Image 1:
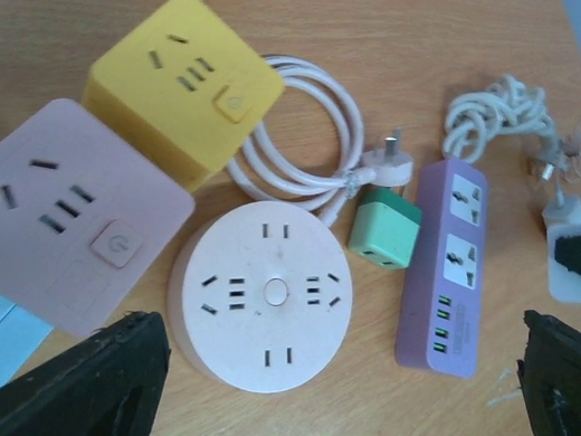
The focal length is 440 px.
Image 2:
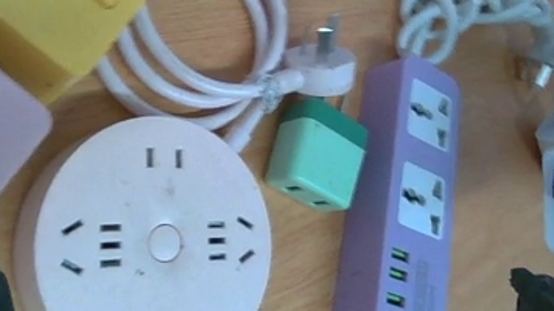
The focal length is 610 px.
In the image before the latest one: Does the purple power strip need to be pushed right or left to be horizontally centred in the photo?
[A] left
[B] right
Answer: [A]
